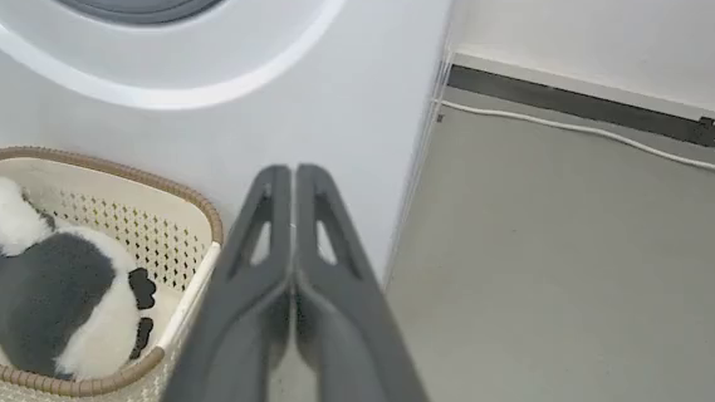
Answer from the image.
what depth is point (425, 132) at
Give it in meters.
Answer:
0.506 m
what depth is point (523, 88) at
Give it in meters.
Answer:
1.033 m
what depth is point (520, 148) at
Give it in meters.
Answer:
0.978 m
